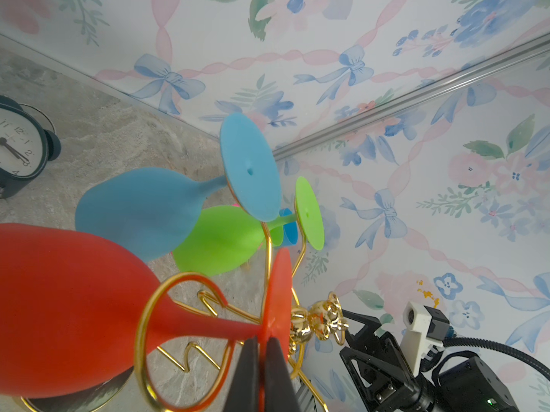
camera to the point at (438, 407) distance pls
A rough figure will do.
38 centimetres

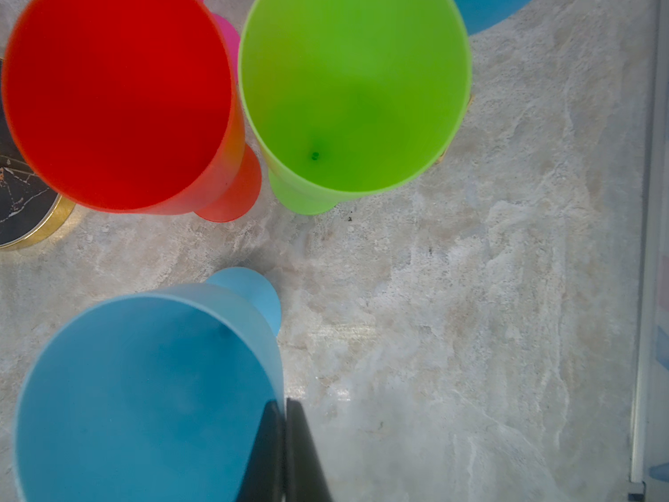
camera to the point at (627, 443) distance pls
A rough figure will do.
33 centimetres

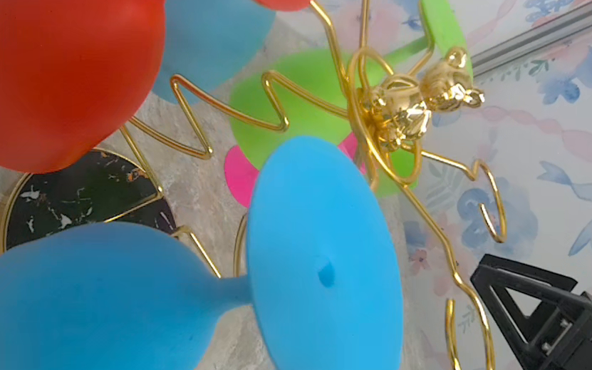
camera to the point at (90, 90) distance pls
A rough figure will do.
20 centimetres

